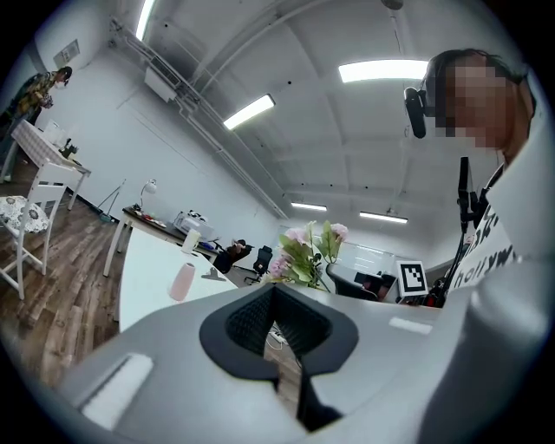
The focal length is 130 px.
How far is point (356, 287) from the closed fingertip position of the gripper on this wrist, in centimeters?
18.9

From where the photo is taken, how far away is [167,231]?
3.903 feet

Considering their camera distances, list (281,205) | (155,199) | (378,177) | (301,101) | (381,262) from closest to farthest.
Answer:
(301,101), (155,199), (378,177), (381,262), (281,205)

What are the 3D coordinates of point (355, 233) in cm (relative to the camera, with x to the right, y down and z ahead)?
(288.2, 48.2, 424.0)

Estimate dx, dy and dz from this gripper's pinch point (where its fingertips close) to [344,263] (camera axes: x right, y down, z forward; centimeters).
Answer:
(231.7, 138.9, 386.7)

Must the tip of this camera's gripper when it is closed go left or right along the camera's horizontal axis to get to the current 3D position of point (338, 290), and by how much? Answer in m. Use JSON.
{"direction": "right", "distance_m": 0.126}

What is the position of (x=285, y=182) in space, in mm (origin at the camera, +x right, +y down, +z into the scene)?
(419, -1519, 5131)

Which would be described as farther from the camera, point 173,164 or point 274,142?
point 274,142

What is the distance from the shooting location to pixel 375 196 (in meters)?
3.273

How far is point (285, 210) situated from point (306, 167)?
2350mm

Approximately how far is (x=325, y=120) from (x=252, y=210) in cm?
363.0

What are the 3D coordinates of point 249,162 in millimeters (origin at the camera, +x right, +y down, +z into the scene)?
(-866, -1929, 4122)

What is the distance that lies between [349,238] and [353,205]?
119.1 cm

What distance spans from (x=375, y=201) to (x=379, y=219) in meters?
0.883

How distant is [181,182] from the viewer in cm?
284.6

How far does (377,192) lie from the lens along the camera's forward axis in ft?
10.770

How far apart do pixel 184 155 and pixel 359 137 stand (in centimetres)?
417.4

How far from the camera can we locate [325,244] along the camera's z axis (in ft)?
0.931

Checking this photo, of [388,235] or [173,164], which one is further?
[388,235]

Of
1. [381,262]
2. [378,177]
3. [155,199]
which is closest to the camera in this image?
[155,199]

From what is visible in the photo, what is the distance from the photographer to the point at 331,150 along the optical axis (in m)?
2.830

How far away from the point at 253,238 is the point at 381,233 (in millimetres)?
4695

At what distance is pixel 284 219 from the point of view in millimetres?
5947

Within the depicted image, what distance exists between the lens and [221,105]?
253.0cm

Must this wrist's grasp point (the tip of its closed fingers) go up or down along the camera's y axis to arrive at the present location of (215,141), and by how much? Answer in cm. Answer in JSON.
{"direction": "up", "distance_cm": 195.3}

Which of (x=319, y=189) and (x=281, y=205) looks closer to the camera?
(x=319, y=189)

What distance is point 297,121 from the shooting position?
256.0 centimetres
